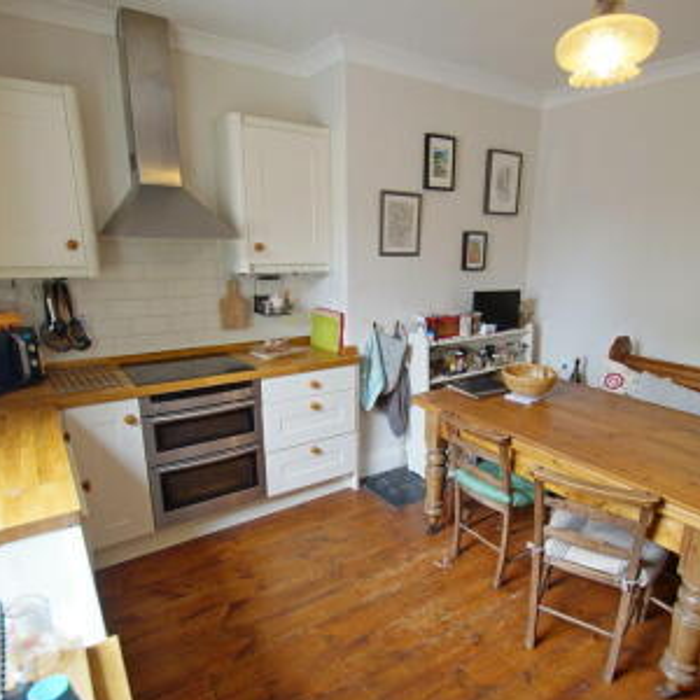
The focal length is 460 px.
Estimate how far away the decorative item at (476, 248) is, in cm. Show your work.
Endpoints: (475, 230), (474, 271)
Real size ≈ 30.6 cm
Size in the image = √((475 - 474)² + (271 - 230)²) = 41 px
Depth = focal length · real size / size in the image = 460 · 30.6 / 41 = 343.3 cm
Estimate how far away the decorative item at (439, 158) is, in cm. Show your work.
Endpoints: (440, 133), (438, 191)
Real size ≈ 38.8 cm
Size in the image = √((440 - 438)² + (191 - 133)²) = 58 px
Depth = focal length · real size / size in the image = 460 · 38.8 / 58 = 307.7 cm
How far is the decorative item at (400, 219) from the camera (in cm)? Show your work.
Endpoints: (401, 191), (398, 256)
Real size ≈ 43.5 cm
Size in the image = √((401 - 398)² + (256 - 191)²) = 65 px
Depth = focal length · real size / size in the image = 460 · 43.5 / 65 = 307.8 cm
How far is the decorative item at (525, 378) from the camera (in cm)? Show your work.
Endpoints: (501, 376), (557, 380)
Real size ≈ 32.6 cm
Size in the image = √((557 - 501)² + (380 - 376)²) = 56 px
Depth = focal length · real size / size in the image = 460 · 32.6 / 56 = 267.8 cm
